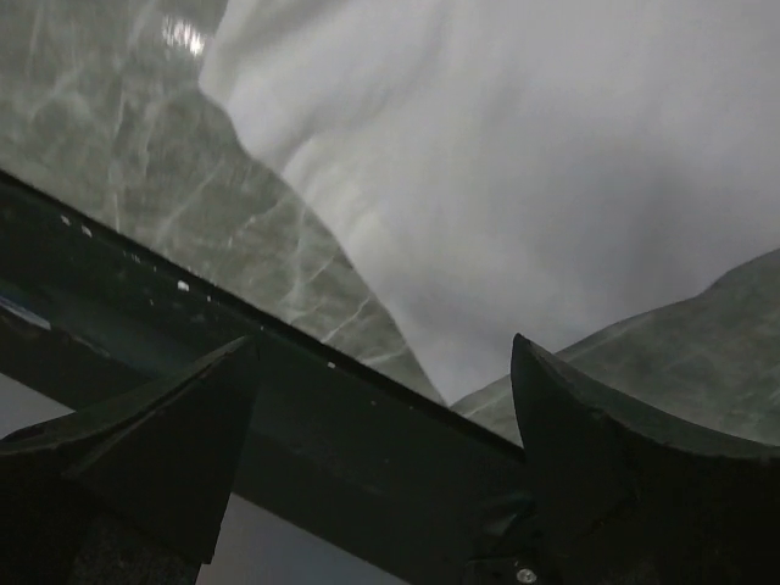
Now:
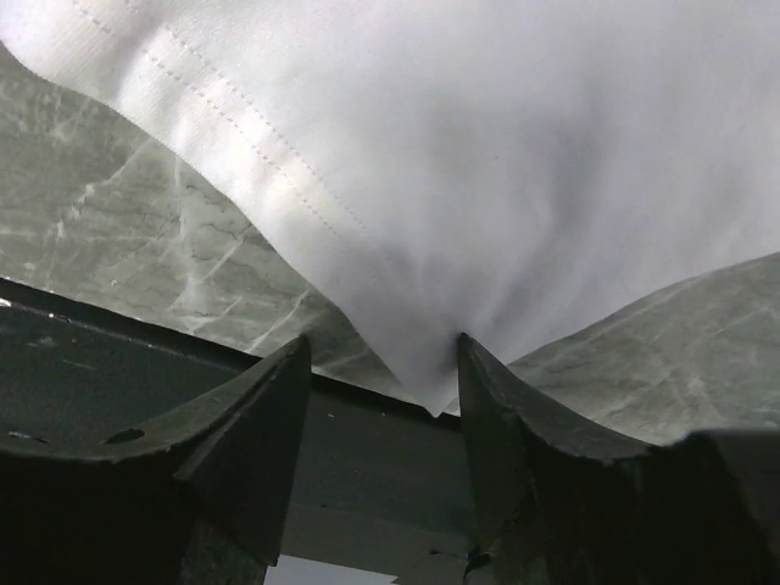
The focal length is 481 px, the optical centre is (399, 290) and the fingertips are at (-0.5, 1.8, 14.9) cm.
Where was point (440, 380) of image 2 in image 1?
[455, 380]
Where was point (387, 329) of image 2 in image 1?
[422, 333]
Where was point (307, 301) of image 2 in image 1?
[368, 306]
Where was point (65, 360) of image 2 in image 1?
[208, 333]
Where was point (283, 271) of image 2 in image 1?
[355, 283]
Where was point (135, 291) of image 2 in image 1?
[262, 288]
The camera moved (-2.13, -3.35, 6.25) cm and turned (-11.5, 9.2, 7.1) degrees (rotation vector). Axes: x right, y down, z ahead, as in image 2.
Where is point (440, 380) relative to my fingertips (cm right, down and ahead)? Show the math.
Same point in image 1: (455, 380)
Lens distortion: small
Without the rotation = (455, 380) rotated by (11.5, -9.2, -7.1) degrees = (382, 280)
Shift in y = 280 - 380 = -100 px
Pixels from centre = 280 - 290 = -10 px
Depth = (focal length * move down - pixels from centre * move ahead) / shift = (481 * (-3.35) - (-10) * 6.25) / (-100) = (-1611.35 - (-62.5)) / (-100) = -1548.85 / (-100) = 15.5 cm
Right of the camera = (x - centre x) * depth / focal length = (440 - 399) * 15.5 / 481 = 1.3 cm
Down from the camera = (y - centre y) * depth / focal length = (380 - 290) * 15.5 / 481 = 2.9 cm
From the fingertips = (right, down, depth) - fingertips = (1.3, 2.9, 15.5) - (-0.5, 1.8, 14.9) = (1.8, 1.1, 0.6) cm
Between the fingers? maybe
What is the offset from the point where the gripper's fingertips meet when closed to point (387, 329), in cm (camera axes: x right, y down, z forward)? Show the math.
Same point in image 1: (422, 333)
Lens distortion: small
Without the rotation = (422, 333) rotated by (11.5, -9.2, -7.1) degrees = (344, 238)
Shift in y = 238 - 329 = -91 px
Pixels from centre = 238 - 290 = -52 px
Depth = (focal length * move down - pixels from centre * move ahead) / shift = (481 * (-3.35) - (-52) * 6.25) / (-91) = (-1611.35 - (-325)) / (-91) = -1286.35 / (-91) = 14.1 cm
Right of the camera = (x - centre x) * depth / focal length = (387 - 399) * 14.1 / 481 = -0.4 cm
Down from the camera = (y - centre y) * depth / focal length = (329 - 290) * 14.1 / 481 = 1.1 cm
From the fingertips = (right, down, depth) - fingertips = (-0.4, 1.1, 14.1) - (-0.5, 1.8, 14.9) = (0.1, -0.7, -0.8) cm
Between the fingers? maybe
